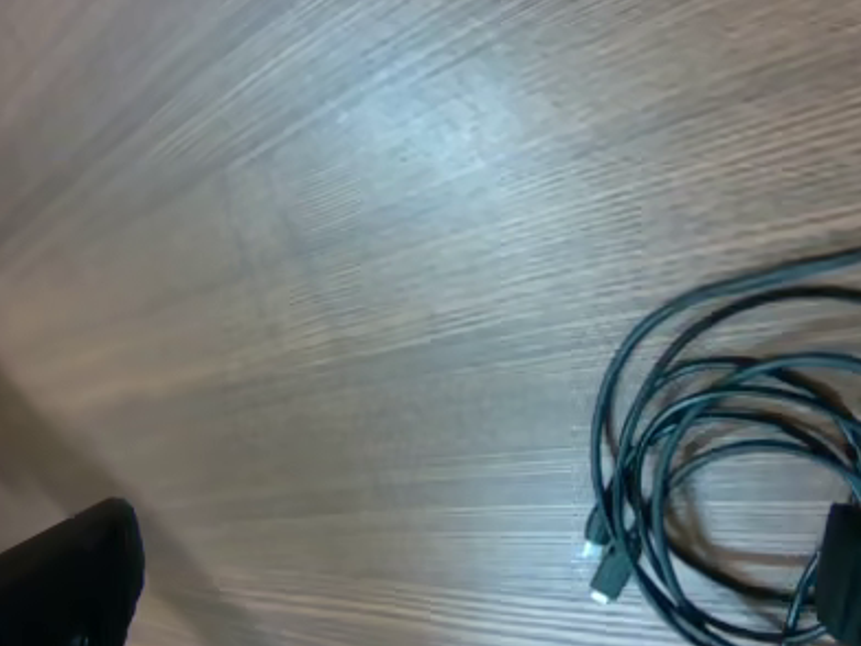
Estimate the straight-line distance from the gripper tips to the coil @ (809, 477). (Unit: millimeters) 179
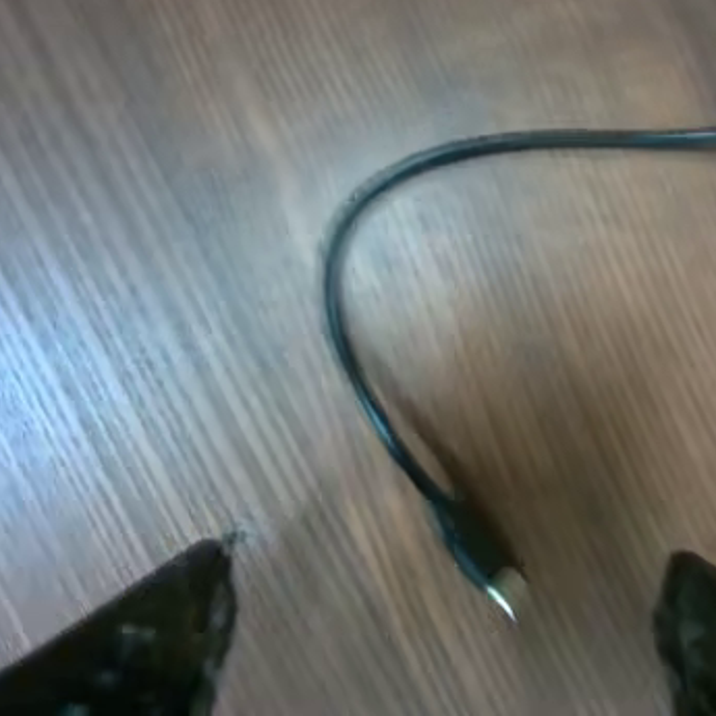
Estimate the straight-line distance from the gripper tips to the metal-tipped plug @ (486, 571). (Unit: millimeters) 52
